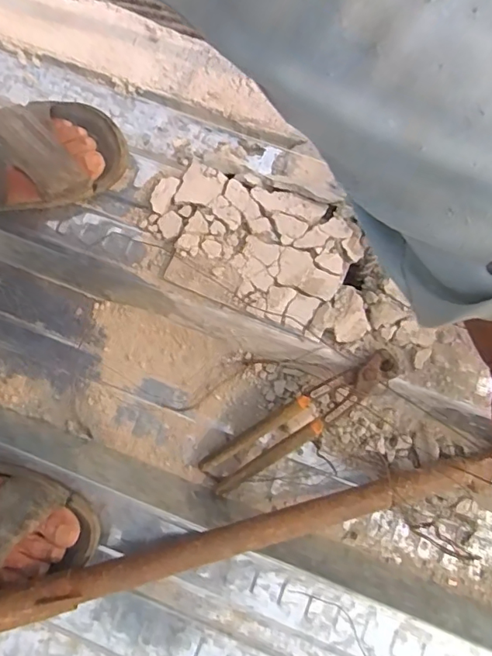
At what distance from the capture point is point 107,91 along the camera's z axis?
61.8cm

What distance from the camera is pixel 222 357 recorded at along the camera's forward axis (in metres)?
0.55

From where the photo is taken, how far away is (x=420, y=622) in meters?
0.46

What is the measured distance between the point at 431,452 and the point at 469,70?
1.488 ft

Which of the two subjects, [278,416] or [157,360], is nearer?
[278,416]

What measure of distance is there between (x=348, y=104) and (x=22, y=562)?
46.5 centimetres

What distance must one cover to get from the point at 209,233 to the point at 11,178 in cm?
19.8

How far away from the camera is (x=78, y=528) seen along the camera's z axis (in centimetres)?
45.9

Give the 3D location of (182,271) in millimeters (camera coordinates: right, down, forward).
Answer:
(-63, -57, 506)

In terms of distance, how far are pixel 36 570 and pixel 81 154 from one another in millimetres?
399

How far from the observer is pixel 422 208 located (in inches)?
6.38

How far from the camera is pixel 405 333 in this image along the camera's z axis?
488mm

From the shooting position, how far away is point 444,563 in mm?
519

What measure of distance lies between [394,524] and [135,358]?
329 millimetres

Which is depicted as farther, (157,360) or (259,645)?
(157,360)

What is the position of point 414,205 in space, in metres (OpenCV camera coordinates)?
(0.055, -0.040, 0.163)

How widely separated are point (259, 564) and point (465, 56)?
45.1 cm

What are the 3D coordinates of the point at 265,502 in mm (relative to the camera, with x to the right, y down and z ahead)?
(20, 184, 530)

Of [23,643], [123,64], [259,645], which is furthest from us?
[123,64]

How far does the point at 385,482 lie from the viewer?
48.5 centimetres

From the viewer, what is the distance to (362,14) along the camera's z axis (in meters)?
0.14

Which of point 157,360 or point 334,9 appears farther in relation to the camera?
point 157,360

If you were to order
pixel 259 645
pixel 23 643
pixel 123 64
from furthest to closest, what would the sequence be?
pixel 123 64 > pixel 23 643 > pixel 259 645
